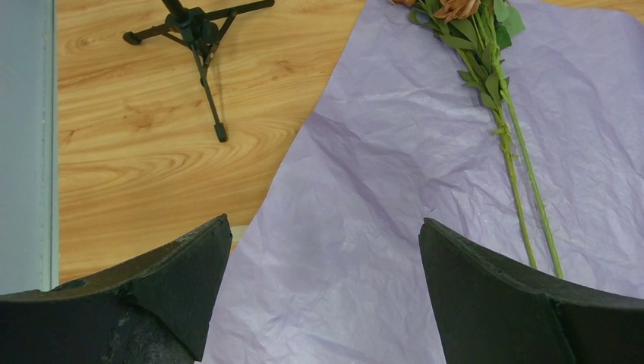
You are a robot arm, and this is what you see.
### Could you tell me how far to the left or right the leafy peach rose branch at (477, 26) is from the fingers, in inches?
6.4 inches to the right

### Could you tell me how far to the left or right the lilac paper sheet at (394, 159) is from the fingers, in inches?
2.9 inches to the right

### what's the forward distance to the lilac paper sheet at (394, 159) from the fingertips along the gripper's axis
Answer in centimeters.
around 16.5 centimeters

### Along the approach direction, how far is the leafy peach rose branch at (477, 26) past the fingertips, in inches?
around 10.9 inches

